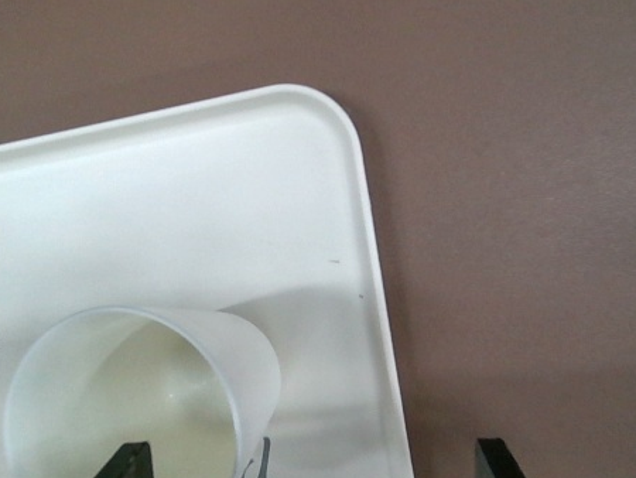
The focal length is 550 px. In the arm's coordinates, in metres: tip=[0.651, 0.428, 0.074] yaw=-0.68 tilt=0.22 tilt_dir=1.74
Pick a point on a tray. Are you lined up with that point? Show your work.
Tray: pixel (225, 204)
Going straight down, the gripper lands at: (351, 393)
Error right in the image ≈ -0.054 m
Error up in the image ≈ 0.083 m
Image right, in the arm's axes = (cos(yaw), sin(yaw)) = (cos(-0.68), sin(-0.68)) = (0.778, -0.629)
Image up, in the arm's axes = (-sin(yaw), cos(yaw)) = (0.629, 0.778)
Move = error right × image right + error up × image up = -0.054 × (0.778, -0.629) + 0.083 × (0.629, 0.778) = (0.010, 0.099) m
Goal = tip + move = (0.651, 0.428) + (0.010, 0.099) = (0.661, 0.527) m
Distance to move = √(0.010² + 0.099²) = 0.100 m
Lined up (within 0.02 m)? 0.100 ≥ 0.02, so no
